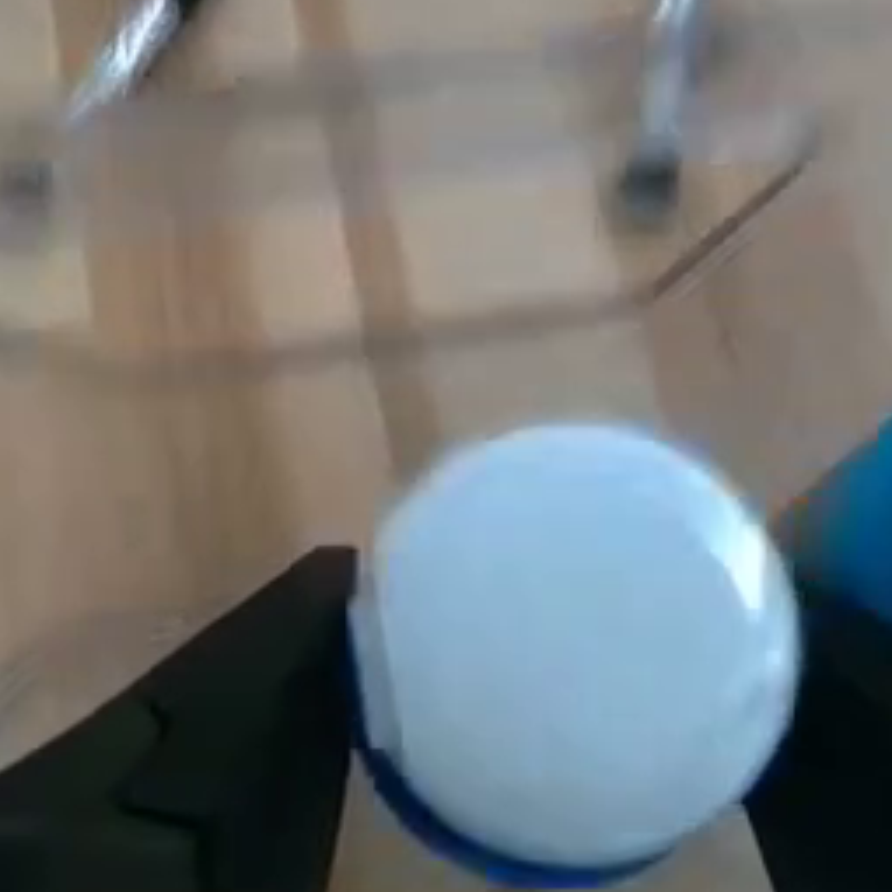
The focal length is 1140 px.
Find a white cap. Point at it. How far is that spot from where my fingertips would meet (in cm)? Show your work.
Where the fingertips would meet: pixel (540, 598), depth ~ 10.9 cm
White cap: pixel (575, 613), depth ~ 7.4 cm
Forward = object depth - fingertip depth = 7.4 - 10.9 = -3.5 cm
Right of the fingertips ~ -0.1 cm
Down from the fingertips ~ -0.5 cm
Distance = sqrt(forward**2 + right**2 + down**2) = sqrt((-3.5)**2 + (-0.1)**2 + (-0.5)**2) = 3.5 cm
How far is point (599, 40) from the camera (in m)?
0.205
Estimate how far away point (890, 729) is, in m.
0.072
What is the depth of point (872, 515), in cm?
9.1
